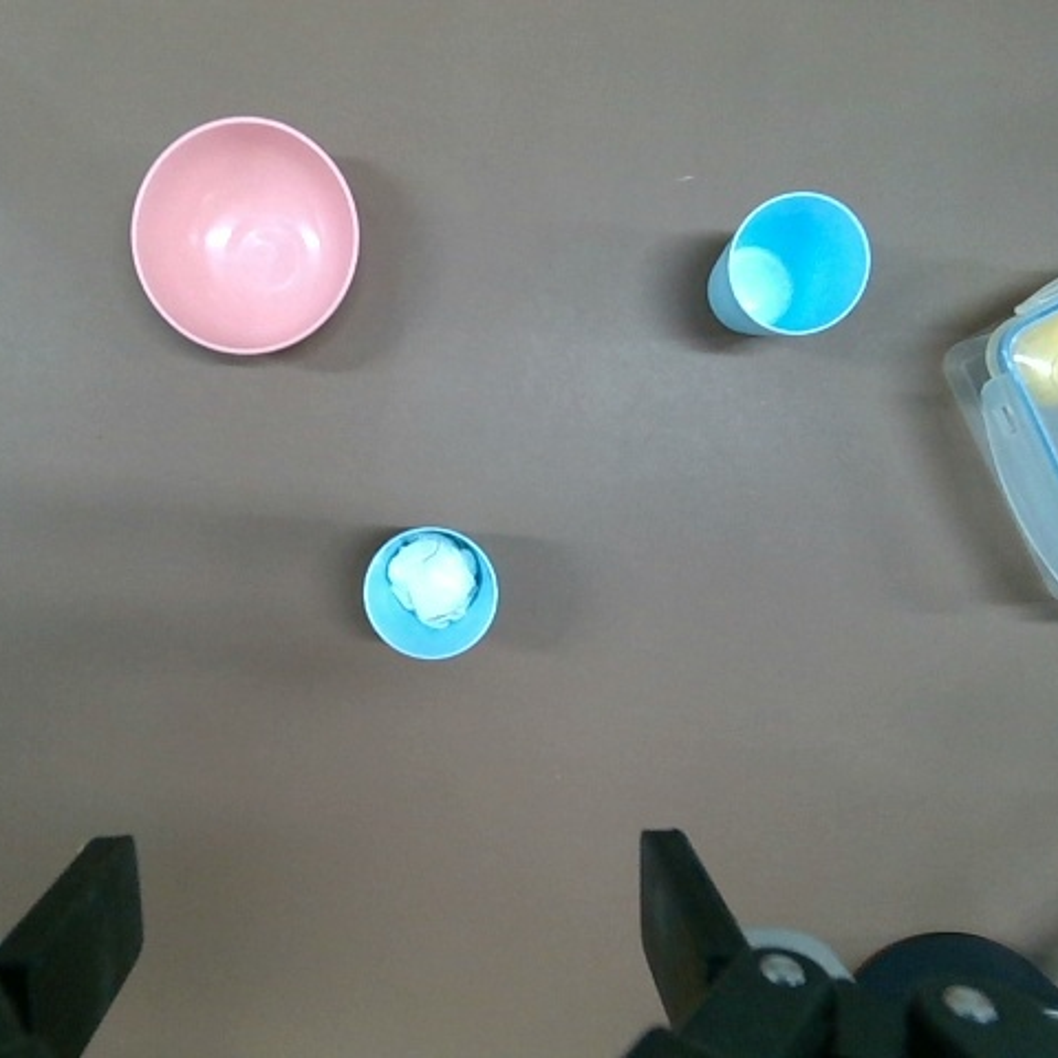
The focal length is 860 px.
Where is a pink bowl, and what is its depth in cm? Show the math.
Pixel: (245, 234)
Opposite edges: (244, 117), (244, 353)
Apparent size = 353 - 117 = 236 px
True size ≈ 13.5 cm
Depth = focal length · true size / apparent size = 860 · 13.5 / 236 = 49.2 cm
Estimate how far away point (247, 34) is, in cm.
53.2
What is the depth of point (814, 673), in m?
0.56
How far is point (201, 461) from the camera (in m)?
0.56
